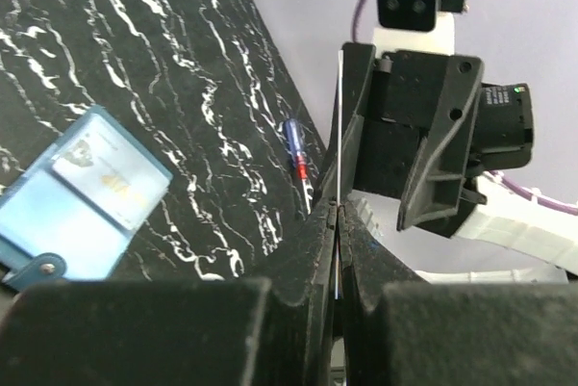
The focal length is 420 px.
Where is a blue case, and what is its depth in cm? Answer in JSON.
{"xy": [57, 229], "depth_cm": 32.3}
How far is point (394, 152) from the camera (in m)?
0.283
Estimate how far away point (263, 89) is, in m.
0.661
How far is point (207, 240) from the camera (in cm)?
47.1
